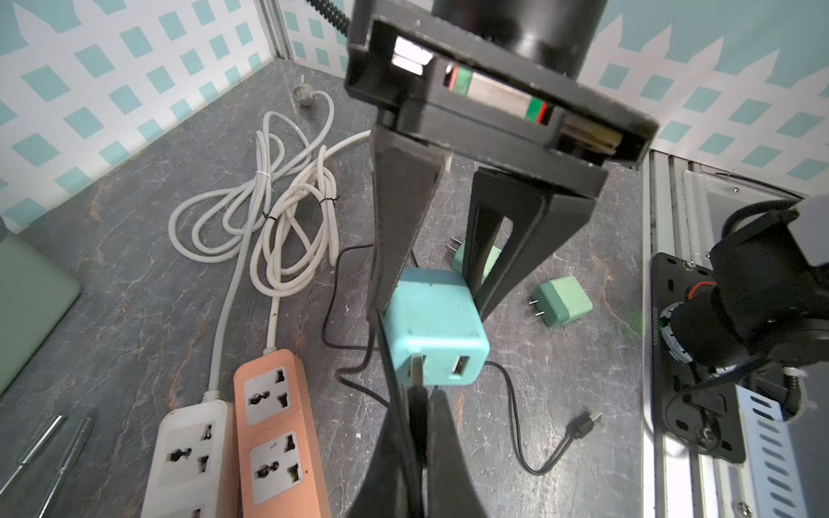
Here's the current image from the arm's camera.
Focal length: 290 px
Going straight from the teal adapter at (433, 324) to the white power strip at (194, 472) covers 22.8cm.
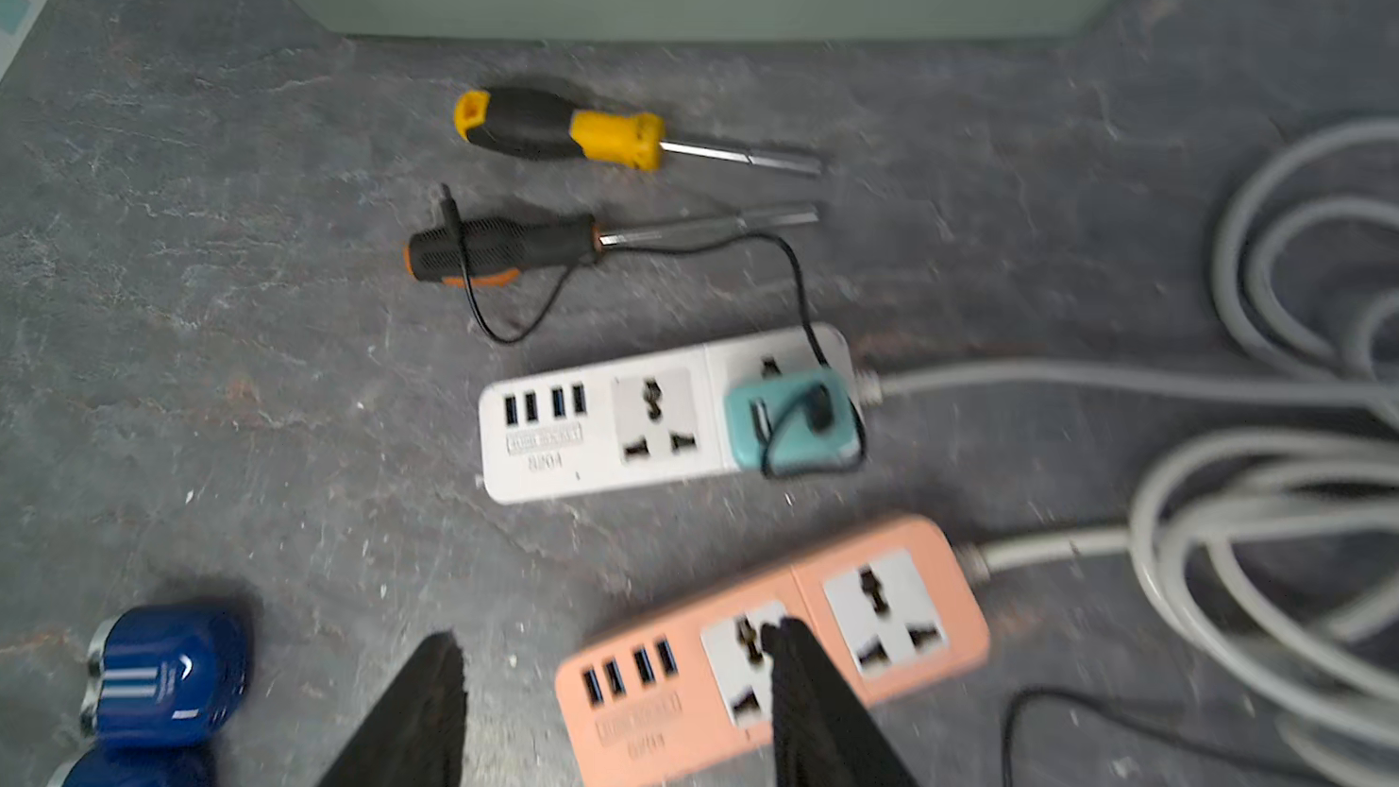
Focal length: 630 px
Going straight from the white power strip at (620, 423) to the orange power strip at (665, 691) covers 9.6cm.
